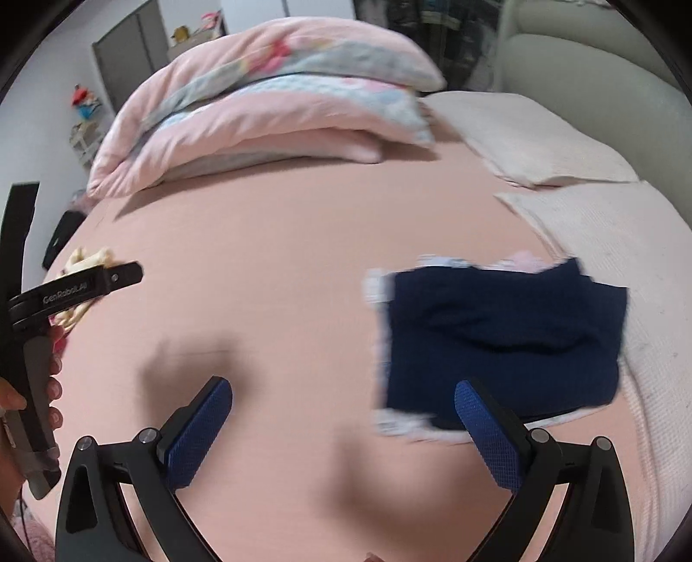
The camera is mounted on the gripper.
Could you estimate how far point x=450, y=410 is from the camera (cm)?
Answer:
Around 17.5 centimetres
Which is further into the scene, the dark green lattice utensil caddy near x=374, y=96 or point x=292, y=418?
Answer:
This photo doesn't show any dark green lattice utensil caddy.
